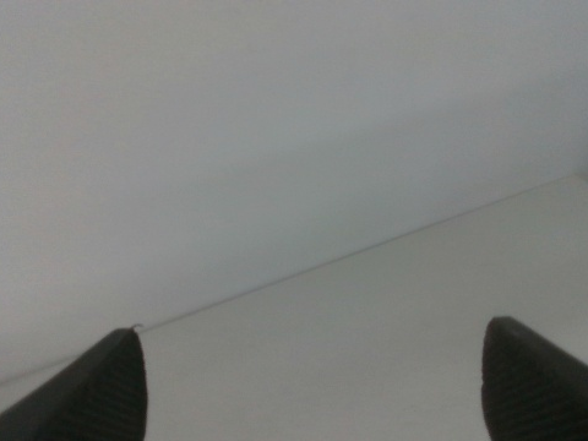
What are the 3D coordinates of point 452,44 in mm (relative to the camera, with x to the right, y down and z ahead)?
(171, -189, 598)

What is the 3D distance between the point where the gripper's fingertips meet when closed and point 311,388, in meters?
0.471

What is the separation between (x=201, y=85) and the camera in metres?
0.500

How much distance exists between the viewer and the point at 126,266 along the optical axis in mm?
578

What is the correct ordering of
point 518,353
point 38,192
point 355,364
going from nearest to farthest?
1. point 518,353
2. point 38,192
3. point 355,364

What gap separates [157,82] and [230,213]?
17.1 centimetres

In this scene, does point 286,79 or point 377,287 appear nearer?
point 286,79

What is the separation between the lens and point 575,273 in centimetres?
65.6

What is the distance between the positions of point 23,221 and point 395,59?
15.43 inches

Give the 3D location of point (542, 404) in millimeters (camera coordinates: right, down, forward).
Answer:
(42, 31, 95)

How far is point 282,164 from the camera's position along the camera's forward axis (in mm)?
592

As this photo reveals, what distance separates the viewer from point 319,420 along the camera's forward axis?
53.5 centimetres

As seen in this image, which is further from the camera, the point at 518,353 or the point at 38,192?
the point at 38,192

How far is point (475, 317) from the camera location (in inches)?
24.49

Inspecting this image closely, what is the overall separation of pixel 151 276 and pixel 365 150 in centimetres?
27.6

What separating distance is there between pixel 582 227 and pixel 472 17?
32.1 centimetres

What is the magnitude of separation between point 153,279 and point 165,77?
0.228 meters

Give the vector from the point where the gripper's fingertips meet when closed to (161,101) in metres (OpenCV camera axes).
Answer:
(-0.122, -0.137, 0.372)

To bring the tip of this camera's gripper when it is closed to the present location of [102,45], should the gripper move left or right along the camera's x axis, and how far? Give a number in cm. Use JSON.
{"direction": "left", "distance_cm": 15.7}

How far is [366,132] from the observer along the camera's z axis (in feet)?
2.026

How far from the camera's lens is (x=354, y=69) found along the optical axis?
56.1 centimetres

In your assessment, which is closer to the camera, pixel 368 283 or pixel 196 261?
pixel 196 261

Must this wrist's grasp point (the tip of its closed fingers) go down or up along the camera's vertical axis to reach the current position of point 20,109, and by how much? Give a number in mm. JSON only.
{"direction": "up", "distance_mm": 119}

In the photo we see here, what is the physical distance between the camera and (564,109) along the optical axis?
74.2cm

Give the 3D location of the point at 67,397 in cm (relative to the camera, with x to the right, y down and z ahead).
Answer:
(-3.5, 2.8, 8.7)

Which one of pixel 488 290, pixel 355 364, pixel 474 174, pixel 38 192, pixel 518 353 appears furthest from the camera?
pixel 474 174

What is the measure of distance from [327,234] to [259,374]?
0.193 metres
